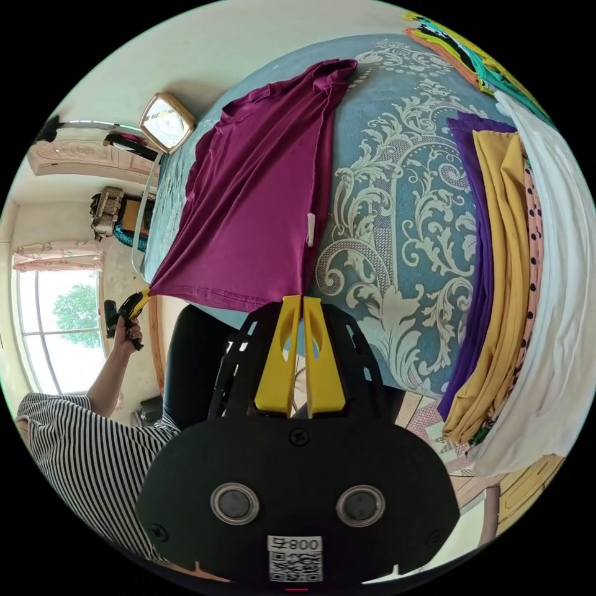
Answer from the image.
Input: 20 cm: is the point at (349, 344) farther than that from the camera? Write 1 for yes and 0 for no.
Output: 0
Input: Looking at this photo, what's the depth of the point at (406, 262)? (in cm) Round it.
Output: 14 cm
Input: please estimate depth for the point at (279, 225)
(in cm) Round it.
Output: 21 cm
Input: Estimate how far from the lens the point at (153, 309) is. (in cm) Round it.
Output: 225 cm
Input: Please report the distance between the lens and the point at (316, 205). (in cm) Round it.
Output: 18 cm
